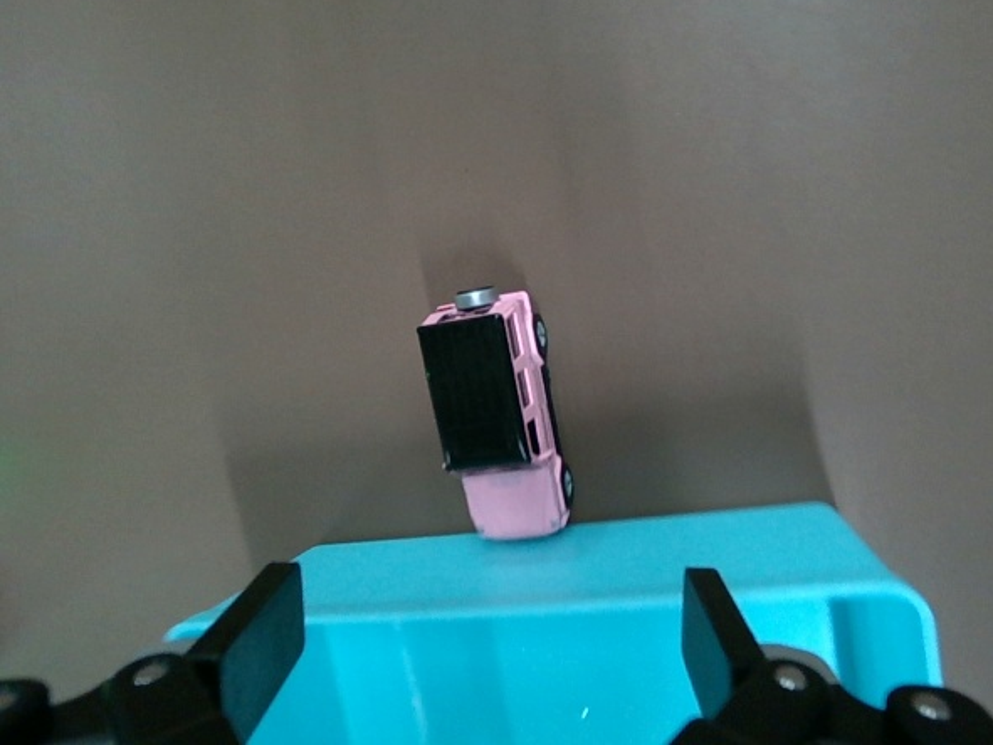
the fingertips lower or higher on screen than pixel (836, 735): higher
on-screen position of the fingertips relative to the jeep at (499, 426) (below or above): below
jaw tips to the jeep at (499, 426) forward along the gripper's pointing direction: 5.1 inches
